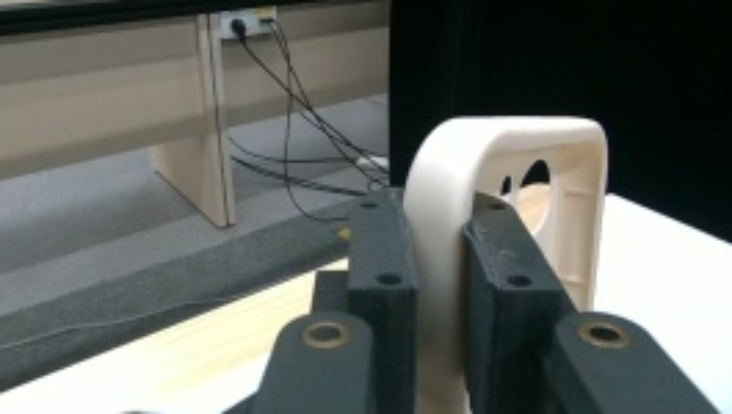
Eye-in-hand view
Please report the distance between the lens and the point at [280, 224]. Answer in a sentence.
I'd say 1.9 m.
Work out how far the point at [683, 175] is from the point at [62, 48]. Tell me briefly.
Close to 1.4 m.
What's the distance to the point at [562, 86] from the camera position? Tell me briefly.
About 1.3 m from the camera.
